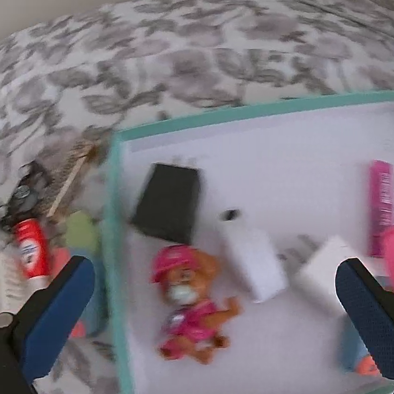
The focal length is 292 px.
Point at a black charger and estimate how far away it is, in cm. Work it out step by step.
Position in the image: (167, 202)
Edges: (139, 197), (198, 208)
Apparent size = sqrt((198 - 139)**2 + (208 - 197)**2) = 60 px
Actual size ~ 4.3 cm
Distance from the camera = focal length * actual size / apparent size = 292 * 4.3 / 60 = 20.9 cm
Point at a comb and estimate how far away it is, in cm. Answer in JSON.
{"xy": [67, 173], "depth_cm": 23.9}
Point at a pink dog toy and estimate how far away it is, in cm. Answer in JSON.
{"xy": [190, 301], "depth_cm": 16.5}
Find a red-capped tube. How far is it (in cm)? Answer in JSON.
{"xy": [30, 251], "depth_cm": 20.3}
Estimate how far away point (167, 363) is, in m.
0.171
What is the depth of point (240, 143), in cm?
24.4
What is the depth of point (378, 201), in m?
0.199
